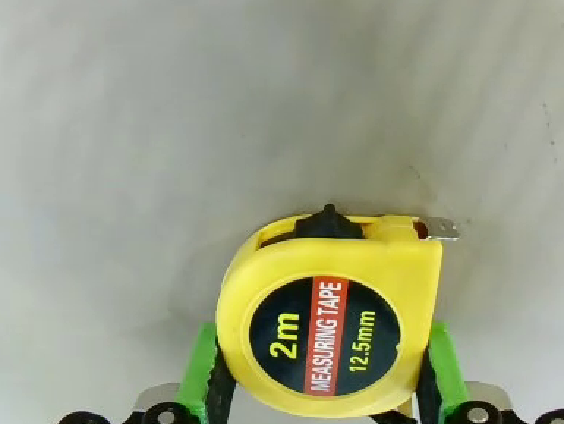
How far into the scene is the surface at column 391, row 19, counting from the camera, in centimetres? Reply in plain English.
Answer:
11.7 cm, roughly.
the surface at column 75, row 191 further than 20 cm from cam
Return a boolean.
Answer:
false
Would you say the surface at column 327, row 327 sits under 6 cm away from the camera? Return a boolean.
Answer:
false
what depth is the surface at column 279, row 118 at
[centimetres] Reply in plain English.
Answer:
It's about 13.1 cm away.
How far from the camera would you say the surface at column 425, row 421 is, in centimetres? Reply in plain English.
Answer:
That's 11.9 cm.
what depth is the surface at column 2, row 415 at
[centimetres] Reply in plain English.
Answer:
Its depth is about 21.0 cm.
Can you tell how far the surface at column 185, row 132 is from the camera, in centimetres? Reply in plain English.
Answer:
It's roughly 13.6 cm from the lens.
